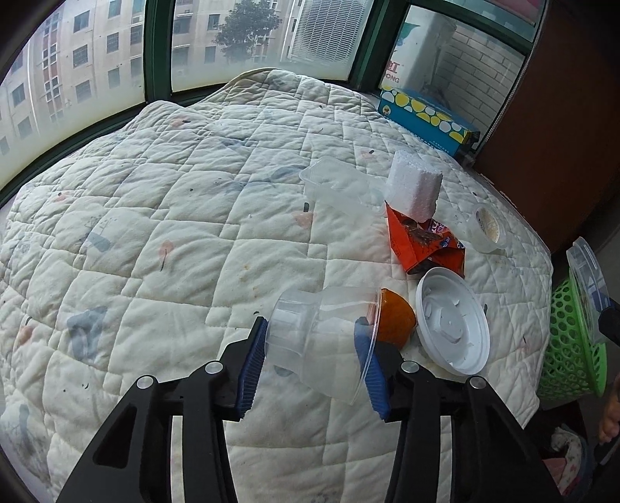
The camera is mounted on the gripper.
Input: depth of point [289, 81]
Answer in a sentence.
Output: The camera depth at point [289, 81] is 16.3 in.
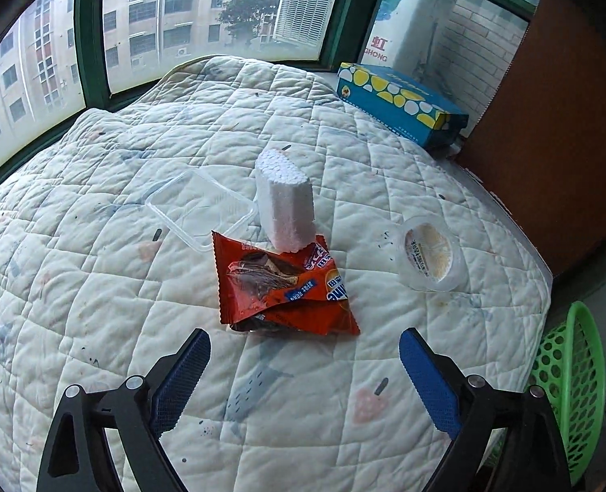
Input: depth of point [477, 189]
Answer in a sentence.
Output: The camera depth at point [477, 189] is 14.0 in.
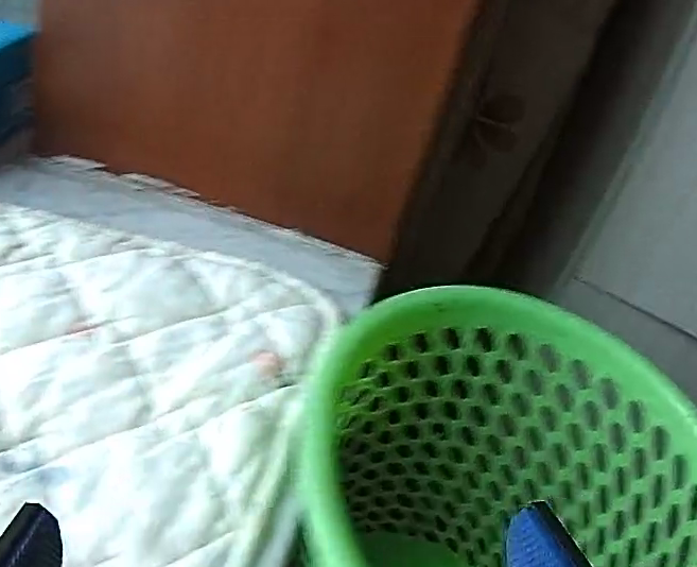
Input: depth of point [180, 169]
Answer in a sentence.
Output: The camera depth at point [180, 169] is 18.6 in.
